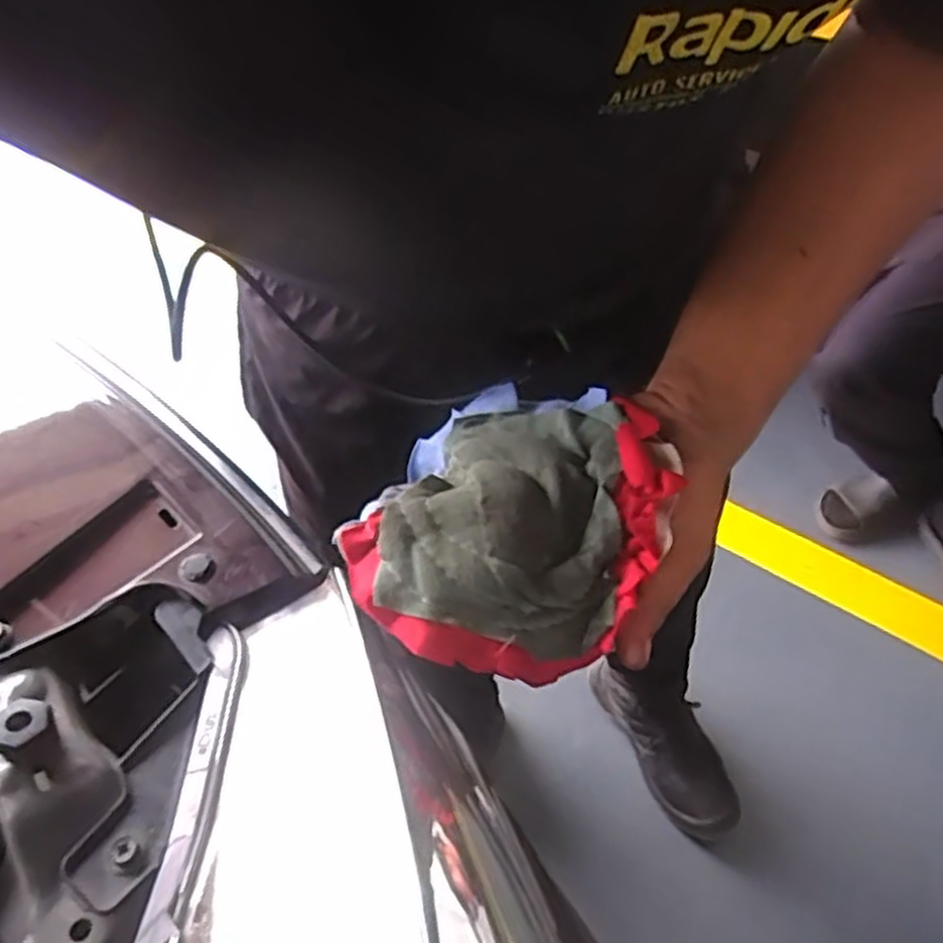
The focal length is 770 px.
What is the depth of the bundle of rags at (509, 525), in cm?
37.5
